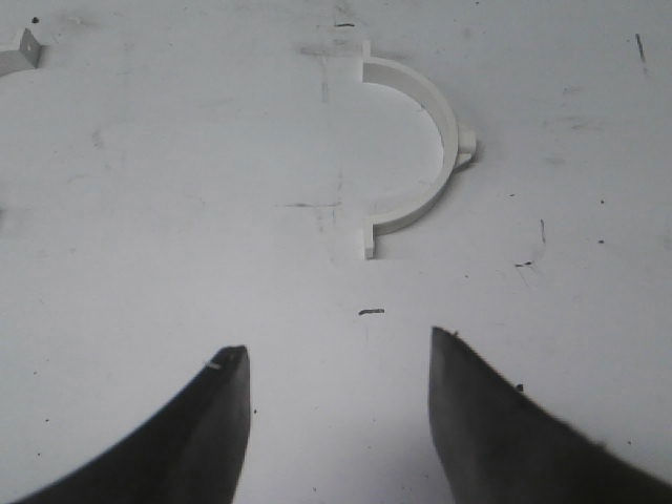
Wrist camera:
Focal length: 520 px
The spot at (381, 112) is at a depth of 14.1 inches.
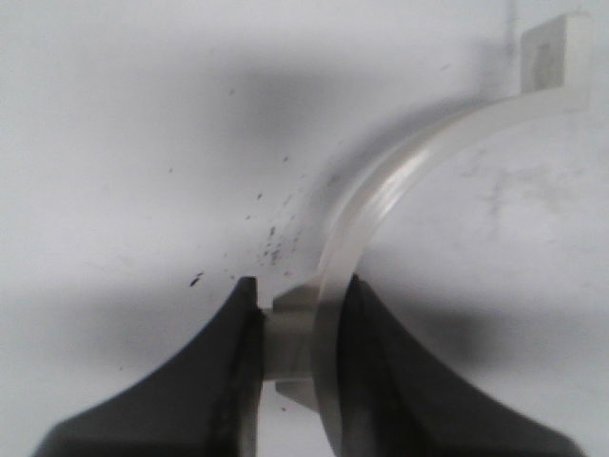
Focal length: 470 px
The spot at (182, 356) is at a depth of 3.3 inches.
